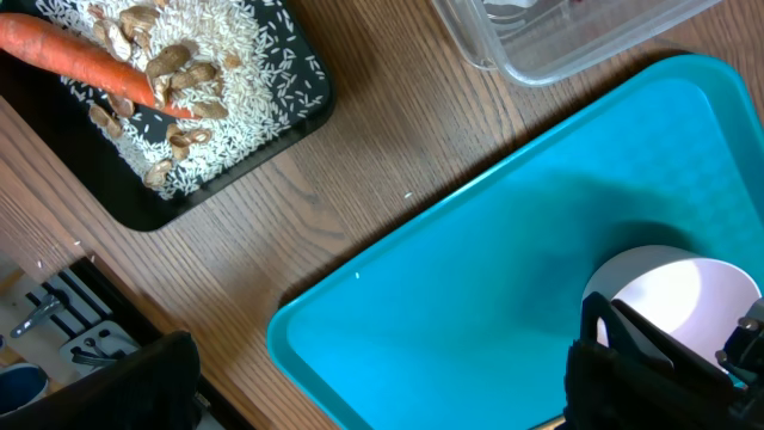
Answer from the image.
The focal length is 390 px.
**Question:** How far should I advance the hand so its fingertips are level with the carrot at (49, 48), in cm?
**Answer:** Still 19.8 cm.

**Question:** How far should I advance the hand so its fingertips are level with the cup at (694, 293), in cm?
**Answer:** Still 19.3 cm.

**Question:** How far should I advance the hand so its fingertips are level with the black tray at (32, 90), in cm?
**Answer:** Still 21.3 cm.

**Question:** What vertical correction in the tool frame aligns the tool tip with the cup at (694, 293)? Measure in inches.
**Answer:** Move the gripper 5.1 in down.

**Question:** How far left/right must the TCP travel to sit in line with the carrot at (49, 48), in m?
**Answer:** Best guess: 0.215 m left.

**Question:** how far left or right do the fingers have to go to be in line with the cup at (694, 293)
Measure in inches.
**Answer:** About 10.4 in right.

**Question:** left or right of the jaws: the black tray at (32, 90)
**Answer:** Hmm, left.

